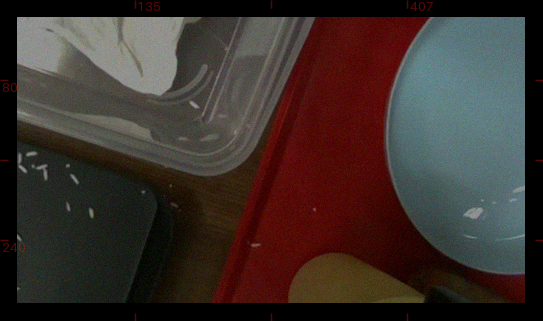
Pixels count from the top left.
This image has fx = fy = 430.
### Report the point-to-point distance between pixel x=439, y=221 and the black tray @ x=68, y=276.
approx 0.235 m

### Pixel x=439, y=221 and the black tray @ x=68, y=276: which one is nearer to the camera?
The black tray @ x=68, y=276 sits closer.

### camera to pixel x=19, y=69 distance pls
Roughly 0.222 m from the viewpoint.

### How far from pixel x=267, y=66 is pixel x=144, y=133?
They're about 0.106 m apart.

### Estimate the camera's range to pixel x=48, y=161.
Depth: 0.235 m.

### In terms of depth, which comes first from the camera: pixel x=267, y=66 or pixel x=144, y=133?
Closer: pixel x=267, y=66

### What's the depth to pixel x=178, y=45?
Estimated at 0.239 m.

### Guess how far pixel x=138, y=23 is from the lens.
I'd say 0.218 m.

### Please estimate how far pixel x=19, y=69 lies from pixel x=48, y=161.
Around 0.054 m, point to point.

